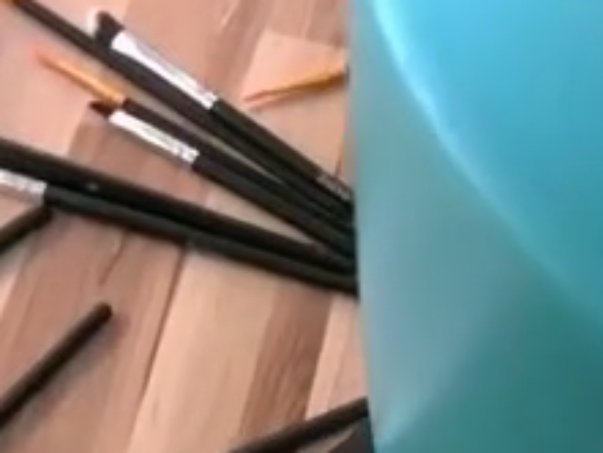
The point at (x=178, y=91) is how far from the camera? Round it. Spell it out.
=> Thirty centimetres
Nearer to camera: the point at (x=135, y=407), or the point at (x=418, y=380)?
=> The point at (x=418, y=380)
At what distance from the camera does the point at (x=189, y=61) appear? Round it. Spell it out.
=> Thirty-one centimetres
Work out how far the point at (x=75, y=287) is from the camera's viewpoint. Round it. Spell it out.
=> Twenty-seven centimetres
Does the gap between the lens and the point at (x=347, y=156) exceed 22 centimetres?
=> Yes
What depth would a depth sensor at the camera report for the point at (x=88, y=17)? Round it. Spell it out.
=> Thirty-two centimetres
